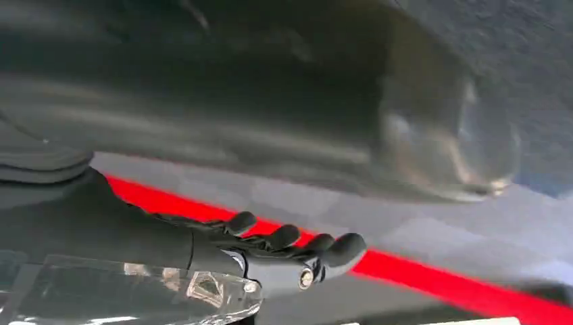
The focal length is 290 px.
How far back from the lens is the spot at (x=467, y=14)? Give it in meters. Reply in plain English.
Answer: The range from the camera to the spot at (x=467, y=14) is 0.850 m.
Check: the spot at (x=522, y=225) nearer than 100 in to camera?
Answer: yes
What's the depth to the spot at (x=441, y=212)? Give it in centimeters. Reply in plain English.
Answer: The spot at (x=441, y=212) appears at a camera distance of 169.2 cm.
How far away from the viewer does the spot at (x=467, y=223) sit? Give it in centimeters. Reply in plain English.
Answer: The spot at (x=467, y=223) appears at a camera distance of 173.2 cm.
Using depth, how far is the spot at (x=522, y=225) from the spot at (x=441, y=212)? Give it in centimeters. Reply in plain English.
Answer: As the crow flies, the spot at (x=522, y=225) to the spot at (x=441, y=212) is 44.5 cm.
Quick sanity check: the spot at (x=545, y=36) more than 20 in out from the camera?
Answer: yes
